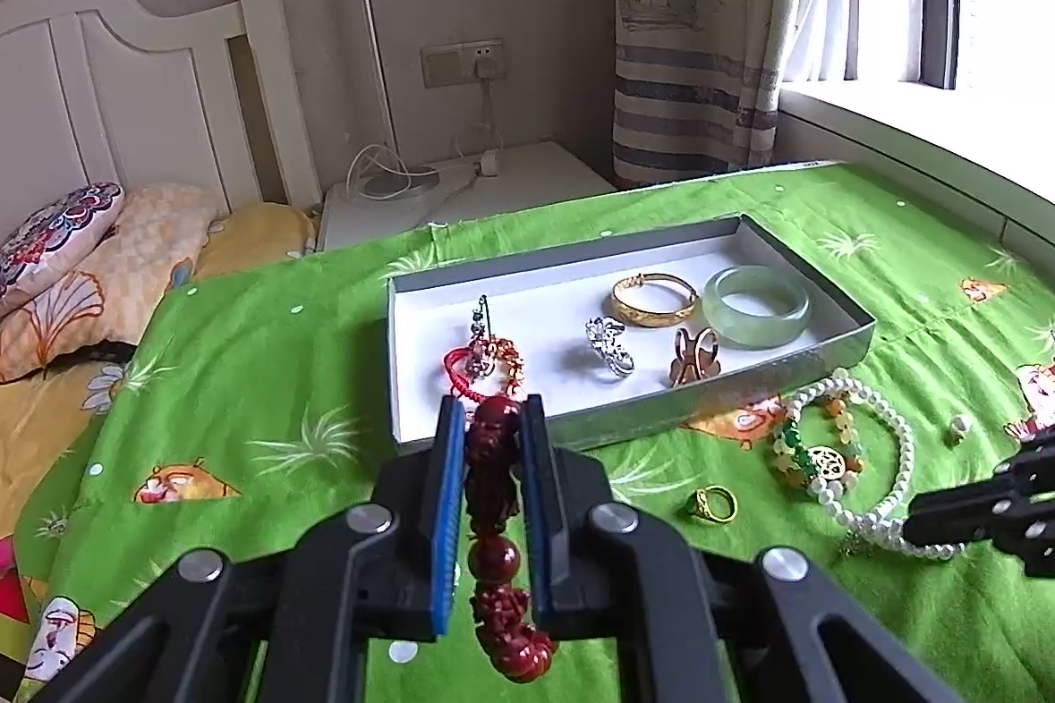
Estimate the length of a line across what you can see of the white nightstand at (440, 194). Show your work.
Physical span ~ 52.4 cm
Endpoints: (322, 219), (585, 165)
Span in the image = sqrt((585 - 322)**2 + (219 - 165)**2) = 268 px
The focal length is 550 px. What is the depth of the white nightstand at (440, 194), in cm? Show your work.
Distance from the camera = focal length * physical span / span in the image = 550 * 52.4 / 268 = 107.5 cm
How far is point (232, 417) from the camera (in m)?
0.329
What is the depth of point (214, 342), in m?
0.407
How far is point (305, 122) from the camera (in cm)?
107.9
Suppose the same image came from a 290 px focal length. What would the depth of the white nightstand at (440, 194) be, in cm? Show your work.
Distance from the camera = focal length * physical span / span in the image = 290 * 52.4 / 268 = 56.7 cm
